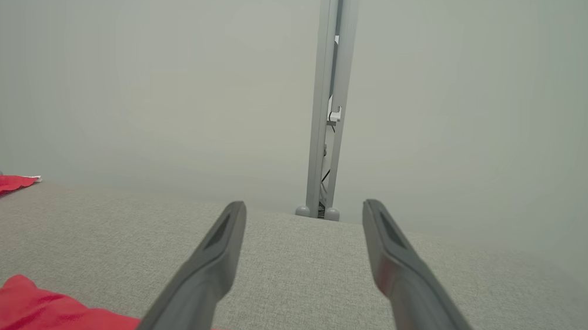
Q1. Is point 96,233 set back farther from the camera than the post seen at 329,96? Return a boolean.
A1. false

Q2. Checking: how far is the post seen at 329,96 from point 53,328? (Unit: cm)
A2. 59.1

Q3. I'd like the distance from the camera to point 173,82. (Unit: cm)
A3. 69.0

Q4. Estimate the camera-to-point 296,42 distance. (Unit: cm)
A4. 62.4

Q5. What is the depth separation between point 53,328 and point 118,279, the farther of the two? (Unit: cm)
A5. 7.9

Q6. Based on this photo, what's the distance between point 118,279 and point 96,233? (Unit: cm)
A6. 10.7

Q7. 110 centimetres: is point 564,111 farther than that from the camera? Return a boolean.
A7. false

